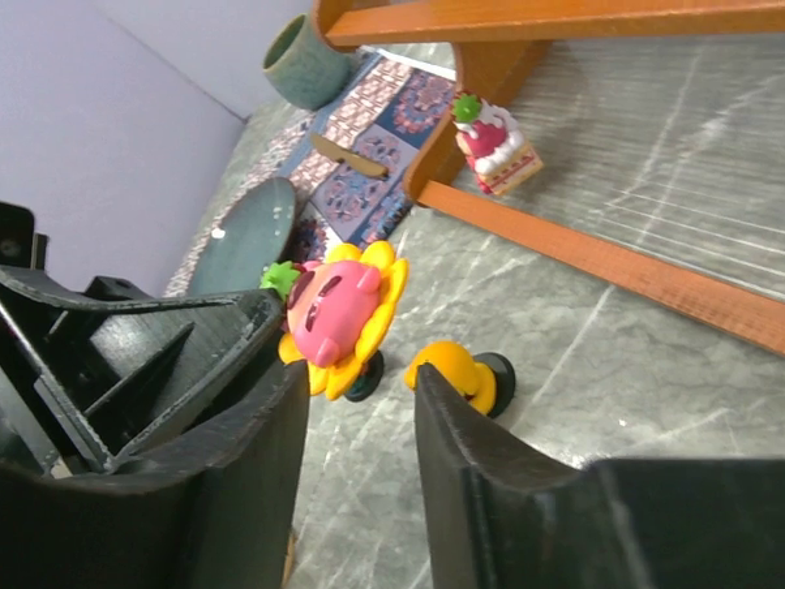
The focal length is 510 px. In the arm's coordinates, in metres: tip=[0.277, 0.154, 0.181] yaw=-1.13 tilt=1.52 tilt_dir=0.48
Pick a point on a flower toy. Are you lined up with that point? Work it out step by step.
Flower toy: at (339, 300)
Spot straight below the gripper: (606, 501)
Error right in the image ≈ -0.001 m
Error up in the image ≈ 0.023 m
Image right, in the arm's axes = (cos(yaw), sin(yaw)) = (cos(-1.13), sin(-1.13)) = (0.427, -0.904)
Image up, in the arm's axes = (-sin(yaw), cos(yaw)) = (0.904, 0.427)
Move = error right × image right + error up × image up = -0.001 × (0.427, -0.904) + 0.023 × (0.904, 0.427) = (0.020, 0.011) m
New position = tip + move = (0.277, 0.154) + (0.020, 0.011) = (0.297, 0.165) m
Distance to move = √(0.020² + 0.011²) = 0.023 m
Lined up (within 0.02 m)? 0.023 ≥ 0.02, so no
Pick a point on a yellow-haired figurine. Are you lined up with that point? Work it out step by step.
Yellow-haired figurine: at (481, 378)
Spot straight below the gripper: (606, 501)
Error right in the image ≈ -0.045 m
Error up in the image ≈ 0.074 m
Image right, in the arm's axes = (cos(yaw), sin(yaw)) = (cos(-1.13), sin(-1.13)) = (0.427, -0.904)
Image up, in the arm's axes = (-sin(yaw), cos(yaw)) = (0.904, 0.427)
Move = error right × image right + error up × image up = -0.045 × (0.427, -0.904) + 0.074 × (0.904, 0.427) = (0.048, 0.072) m
New position = tip + move = (0.277, 0.154) + (0.048, 0.072) = (0.325, 0.226) m
Distance to move = √(0.048² + 0.072²) = 0.087 m
Lined up (within 0.02 m)? 0.087 ≥ 0.02, so no
